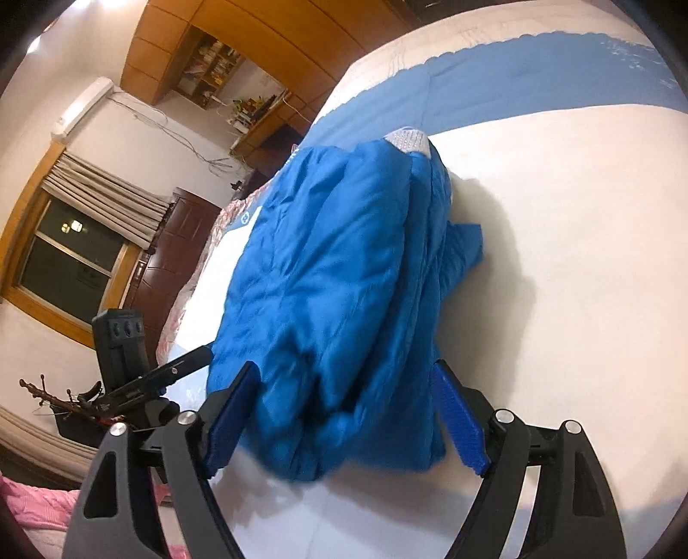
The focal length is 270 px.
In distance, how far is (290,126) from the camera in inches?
81.55

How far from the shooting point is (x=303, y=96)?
172.6cm

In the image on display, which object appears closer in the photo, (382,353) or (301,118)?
(382,353)

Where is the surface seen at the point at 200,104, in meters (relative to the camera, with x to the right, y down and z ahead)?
(-1.601, -2.128, 2.088)

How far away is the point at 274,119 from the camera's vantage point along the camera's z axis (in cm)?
199.2

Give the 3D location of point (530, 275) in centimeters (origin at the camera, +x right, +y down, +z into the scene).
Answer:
(13.0, -1.1, 14.6)

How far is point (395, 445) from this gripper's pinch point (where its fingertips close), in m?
0.07

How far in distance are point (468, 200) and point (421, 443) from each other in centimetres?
19.6

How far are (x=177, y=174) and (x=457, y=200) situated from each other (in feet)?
8.98

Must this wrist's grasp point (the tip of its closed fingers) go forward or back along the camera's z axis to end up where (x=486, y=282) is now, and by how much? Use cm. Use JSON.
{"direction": "forward", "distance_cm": 3.9}

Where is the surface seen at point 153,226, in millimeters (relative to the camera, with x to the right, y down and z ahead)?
(-1663, -579, 1834)

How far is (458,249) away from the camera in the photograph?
16.6 centimetres

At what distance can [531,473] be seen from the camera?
9.7cm

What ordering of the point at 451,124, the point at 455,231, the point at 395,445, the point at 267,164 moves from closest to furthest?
the point at 395,445
the point at 455,231
the point at 451,124
the point at 267,164

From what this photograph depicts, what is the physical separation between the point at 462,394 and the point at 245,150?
297.7cm

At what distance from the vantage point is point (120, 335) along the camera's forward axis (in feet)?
0.71

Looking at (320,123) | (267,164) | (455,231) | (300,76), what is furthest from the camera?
(267,164)

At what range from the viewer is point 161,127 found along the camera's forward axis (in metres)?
1.84

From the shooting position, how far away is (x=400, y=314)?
0.13 meters

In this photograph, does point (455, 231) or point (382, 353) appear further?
point (455, 231)

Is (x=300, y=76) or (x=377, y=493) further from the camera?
(x=300, y=76)

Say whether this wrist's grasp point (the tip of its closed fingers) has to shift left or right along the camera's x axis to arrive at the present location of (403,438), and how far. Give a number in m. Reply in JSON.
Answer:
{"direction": "right", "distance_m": 0.035}

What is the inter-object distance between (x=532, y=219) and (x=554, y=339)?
3.61 inches

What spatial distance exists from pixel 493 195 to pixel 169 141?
2959 mm

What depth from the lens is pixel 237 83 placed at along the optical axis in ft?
6.61

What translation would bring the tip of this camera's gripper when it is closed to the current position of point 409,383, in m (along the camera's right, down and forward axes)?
(0.036, 0.014, 0.006)

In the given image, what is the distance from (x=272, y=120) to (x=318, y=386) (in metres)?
2.57
